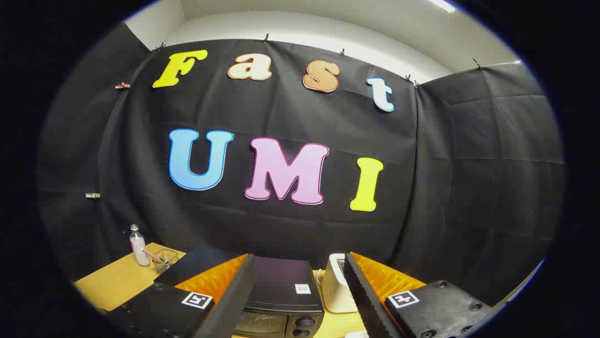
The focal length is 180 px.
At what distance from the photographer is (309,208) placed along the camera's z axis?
0.80 meters

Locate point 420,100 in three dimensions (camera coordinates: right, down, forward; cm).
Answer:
(85.0, -57.8, 100.7)

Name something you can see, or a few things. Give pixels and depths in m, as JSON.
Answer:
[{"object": "toaster oven", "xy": [282, 278], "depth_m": 0.318}, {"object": "square black-and-white coded marker", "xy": [196, 300], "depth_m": 0.054}, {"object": "small white sticker", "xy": [302, 289], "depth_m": 0.277}]

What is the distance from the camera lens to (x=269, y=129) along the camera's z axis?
80.3 centimetres

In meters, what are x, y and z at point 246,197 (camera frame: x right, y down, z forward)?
(-0.231, 0.137, 0.754)

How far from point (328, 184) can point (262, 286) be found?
0.61m

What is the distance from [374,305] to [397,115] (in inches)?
45.47

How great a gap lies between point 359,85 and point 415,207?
0.87 m

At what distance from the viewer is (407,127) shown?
969mm

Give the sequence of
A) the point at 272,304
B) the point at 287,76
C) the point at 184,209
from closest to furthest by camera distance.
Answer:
the point at 272,304 → the point at 184,209 → the point at 287,76

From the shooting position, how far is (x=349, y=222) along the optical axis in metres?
0.82

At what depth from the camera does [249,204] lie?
2.470 feet

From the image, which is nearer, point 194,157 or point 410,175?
point 194,157

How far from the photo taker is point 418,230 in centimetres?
82.4

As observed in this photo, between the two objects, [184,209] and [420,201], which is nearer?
[184,209]

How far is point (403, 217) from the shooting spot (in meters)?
0.89

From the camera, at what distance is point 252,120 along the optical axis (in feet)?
2.59

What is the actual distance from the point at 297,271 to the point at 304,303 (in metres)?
0.13
